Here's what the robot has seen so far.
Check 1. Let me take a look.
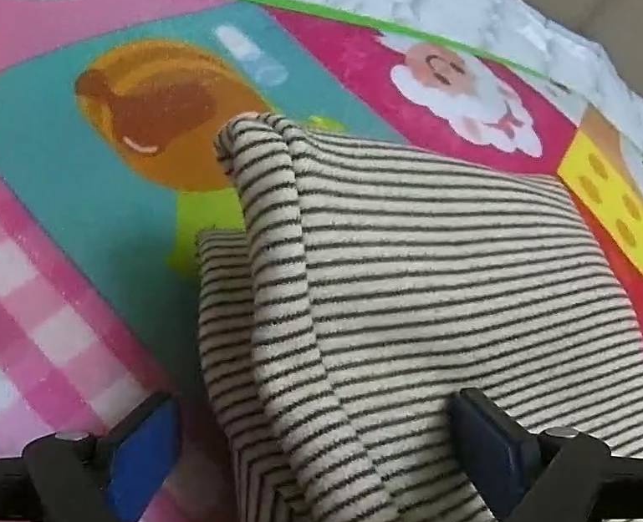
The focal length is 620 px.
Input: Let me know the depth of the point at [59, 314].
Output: roughly 6.6 inches
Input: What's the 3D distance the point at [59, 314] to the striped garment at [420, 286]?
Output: roughly 4.0 inches
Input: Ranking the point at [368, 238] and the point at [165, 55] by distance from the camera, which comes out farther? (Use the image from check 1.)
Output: the point at [165, 55]
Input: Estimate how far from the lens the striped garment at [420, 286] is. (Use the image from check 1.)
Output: roughly 5.8 inches
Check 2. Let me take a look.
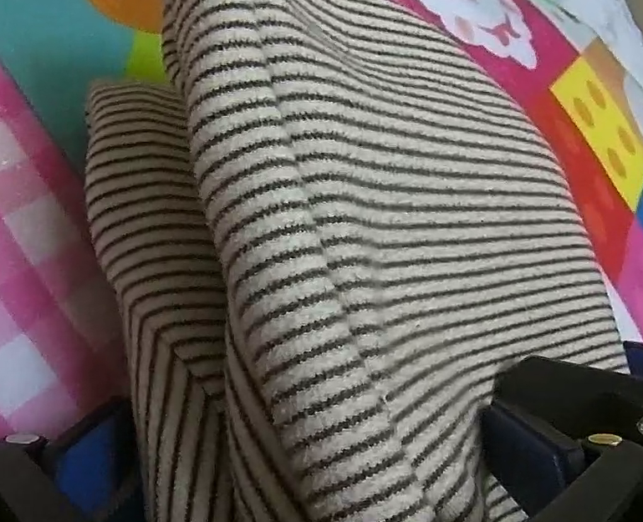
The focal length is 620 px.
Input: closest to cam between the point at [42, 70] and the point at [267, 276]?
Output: the point at [267, 276]
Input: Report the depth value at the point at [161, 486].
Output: roughly 4.4 inches
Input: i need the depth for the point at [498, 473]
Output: roughly 5.1 inches
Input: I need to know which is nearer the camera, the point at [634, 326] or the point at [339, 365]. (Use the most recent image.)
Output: the point at [339, 365]
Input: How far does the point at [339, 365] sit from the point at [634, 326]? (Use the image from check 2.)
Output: roughly 9.8 inches
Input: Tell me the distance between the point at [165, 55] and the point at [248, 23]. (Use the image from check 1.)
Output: roughly 2.7 inches
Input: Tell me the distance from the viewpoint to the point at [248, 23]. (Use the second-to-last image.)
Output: roughly 12.0 inches
